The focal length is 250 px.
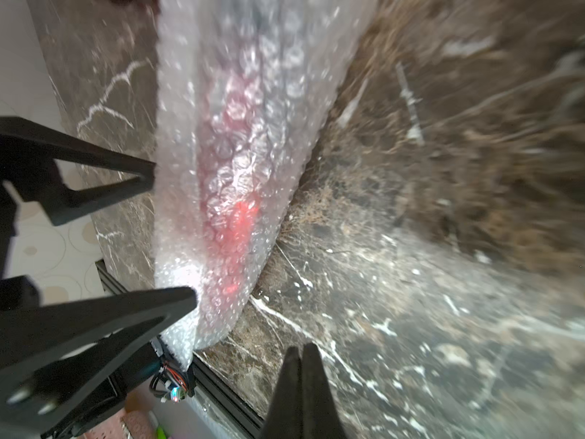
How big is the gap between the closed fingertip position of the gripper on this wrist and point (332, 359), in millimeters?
101

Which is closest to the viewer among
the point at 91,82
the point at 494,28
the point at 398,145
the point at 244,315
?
the point at 494,28

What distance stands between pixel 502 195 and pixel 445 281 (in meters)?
0.044

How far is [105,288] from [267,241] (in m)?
0.634

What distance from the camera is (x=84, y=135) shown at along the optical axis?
0.407m

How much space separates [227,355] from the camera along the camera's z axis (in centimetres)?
29.2

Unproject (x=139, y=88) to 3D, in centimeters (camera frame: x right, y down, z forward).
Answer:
(-15.4, -12.3, 25.4)

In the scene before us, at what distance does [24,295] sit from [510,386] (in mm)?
244

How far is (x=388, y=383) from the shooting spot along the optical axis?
15.5 centimetres

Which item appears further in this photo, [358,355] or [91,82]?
[91,82]

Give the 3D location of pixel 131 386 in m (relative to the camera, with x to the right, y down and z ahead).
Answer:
(-0.245, 0.238, 0.387)

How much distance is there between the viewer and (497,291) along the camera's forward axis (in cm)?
10.4

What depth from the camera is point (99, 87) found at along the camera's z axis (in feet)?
1.036

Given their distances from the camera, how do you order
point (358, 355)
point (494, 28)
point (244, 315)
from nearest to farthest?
point (494, 28)
point (358, 355)
point (244, 315)

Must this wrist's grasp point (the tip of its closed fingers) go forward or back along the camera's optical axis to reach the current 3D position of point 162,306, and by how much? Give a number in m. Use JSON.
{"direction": "forward", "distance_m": 0.021}

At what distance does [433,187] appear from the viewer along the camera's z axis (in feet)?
0.359

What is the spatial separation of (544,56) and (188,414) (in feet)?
1.952

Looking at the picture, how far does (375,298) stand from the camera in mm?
144

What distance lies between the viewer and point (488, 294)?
10.7 cm

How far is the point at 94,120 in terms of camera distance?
0.358 metres

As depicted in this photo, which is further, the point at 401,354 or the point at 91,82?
the point at 91,82

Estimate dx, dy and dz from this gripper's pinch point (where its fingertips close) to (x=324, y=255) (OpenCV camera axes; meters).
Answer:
(0.017, -0.028, 0.065)

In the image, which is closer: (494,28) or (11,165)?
(494,28)

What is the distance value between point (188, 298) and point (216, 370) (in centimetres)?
25.2

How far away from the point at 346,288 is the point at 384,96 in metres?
0.104

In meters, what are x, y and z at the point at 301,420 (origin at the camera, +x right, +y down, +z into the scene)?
(0.002, 0.048, 0.064)

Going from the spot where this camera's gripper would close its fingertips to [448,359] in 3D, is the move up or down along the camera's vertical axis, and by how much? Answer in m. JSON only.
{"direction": "down", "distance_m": 0.018}
